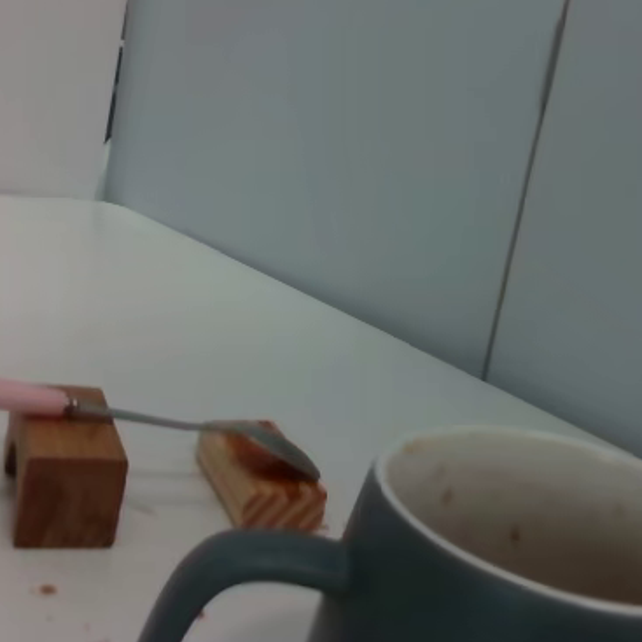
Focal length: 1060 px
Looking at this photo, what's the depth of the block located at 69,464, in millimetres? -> Approximately 324 millimetres.
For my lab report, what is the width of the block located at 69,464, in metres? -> Approximately 0.031 metres.
